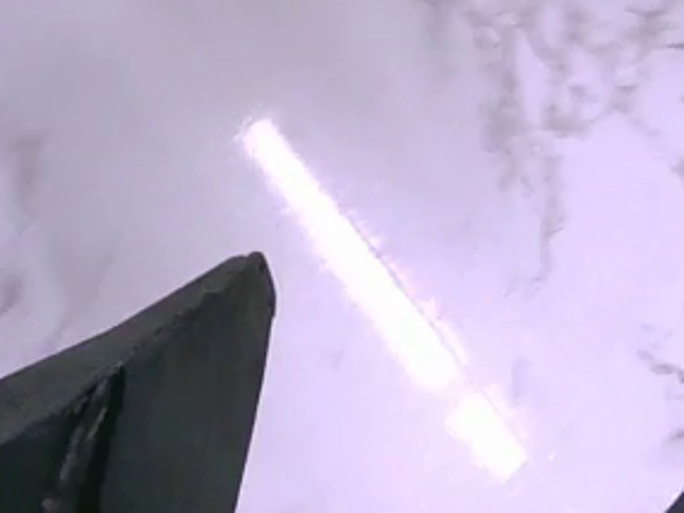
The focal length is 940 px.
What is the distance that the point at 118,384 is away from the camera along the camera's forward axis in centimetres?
10.0

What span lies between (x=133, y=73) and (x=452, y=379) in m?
0.134

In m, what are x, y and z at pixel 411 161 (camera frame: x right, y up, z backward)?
(0.022, 0.030, -0.295)

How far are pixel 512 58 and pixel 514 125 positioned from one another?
22 mm

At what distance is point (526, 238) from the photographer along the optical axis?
1.014 ft

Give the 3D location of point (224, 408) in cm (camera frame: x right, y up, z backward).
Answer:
(-1.5, -2.0, -13.2)

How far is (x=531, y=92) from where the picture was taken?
0.306 metres

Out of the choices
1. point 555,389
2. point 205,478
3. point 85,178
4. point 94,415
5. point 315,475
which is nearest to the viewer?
point 94,415

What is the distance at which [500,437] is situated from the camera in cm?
31.1

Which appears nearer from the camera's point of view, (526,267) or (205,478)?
(205,478)

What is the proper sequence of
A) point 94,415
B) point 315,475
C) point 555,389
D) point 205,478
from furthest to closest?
point 555,389 > point 315,475 > point 205,478 > point 94,415

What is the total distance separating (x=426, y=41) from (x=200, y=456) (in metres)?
0.199

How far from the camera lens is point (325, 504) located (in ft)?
0.965

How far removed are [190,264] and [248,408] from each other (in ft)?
0.456

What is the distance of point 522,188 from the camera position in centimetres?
30.8

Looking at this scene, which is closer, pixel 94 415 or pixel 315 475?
pixel 94 415

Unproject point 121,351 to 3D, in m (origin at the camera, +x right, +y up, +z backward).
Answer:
(-0.023, -0.010, -0.109)

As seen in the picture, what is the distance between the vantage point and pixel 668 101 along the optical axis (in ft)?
1.061

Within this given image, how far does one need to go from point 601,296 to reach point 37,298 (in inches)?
6.93

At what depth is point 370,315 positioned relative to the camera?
0.294 metres

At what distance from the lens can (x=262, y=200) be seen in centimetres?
28.2

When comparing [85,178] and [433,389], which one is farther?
[433,389]

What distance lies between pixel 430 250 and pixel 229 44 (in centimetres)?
8.8
